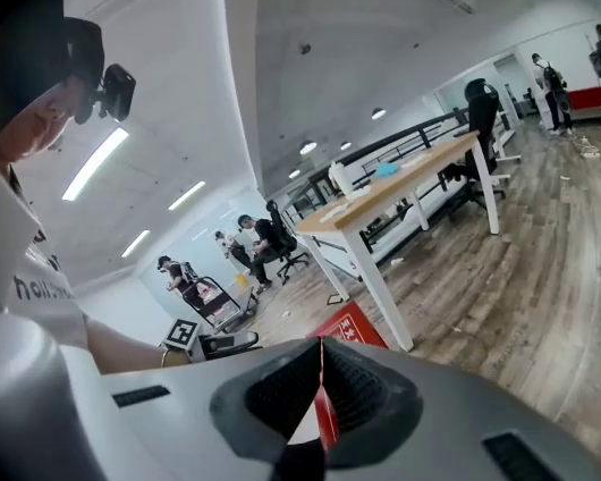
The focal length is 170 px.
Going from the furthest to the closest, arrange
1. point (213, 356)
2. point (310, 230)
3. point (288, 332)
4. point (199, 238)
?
1. point (199, 238)
2. point (288, 332)
3. point (310, 230)
4. point (213, 356)

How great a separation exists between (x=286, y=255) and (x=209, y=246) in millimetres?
3684

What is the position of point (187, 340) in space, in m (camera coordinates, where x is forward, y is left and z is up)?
(0.270, 0.221, -0.185)

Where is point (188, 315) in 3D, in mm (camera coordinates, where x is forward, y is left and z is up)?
(5224, 3979, -2536)

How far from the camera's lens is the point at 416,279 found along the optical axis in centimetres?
103.8

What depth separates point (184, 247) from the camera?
513.8cm

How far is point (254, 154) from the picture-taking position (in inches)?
123.32

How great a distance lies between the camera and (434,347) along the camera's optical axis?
22.56 inches

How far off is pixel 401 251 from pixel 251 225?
2.157m

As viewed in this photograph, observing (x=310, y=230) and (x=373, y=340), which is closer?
(x=373, y=340)

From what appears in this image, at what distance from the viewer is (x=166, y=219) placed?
4.832 m

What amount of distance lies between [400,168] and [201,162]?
17.000 feet

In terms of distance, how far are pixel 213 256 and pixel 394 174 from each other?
5.668 metres

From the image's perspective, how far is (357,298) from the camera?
1282 millimetres

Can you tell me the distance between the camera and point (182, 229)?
506.0cm

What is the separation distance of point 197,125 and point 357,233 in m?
4.205

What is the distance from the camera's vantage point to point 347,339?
14.06 inches

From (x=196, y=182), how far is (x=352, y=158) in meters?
5.013

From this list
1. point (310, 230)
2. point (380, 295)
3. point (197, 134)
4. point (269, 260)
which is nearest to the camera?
point (380, 295)

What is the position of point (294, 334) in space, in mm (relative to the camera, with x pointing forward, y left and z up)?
(1377, 69, -815)

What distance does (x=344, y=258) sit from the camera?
1878mm

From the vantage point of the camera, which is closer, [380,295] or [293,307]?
[380,295]

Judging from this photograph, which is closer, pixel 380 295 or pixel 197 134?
pixel 380 295
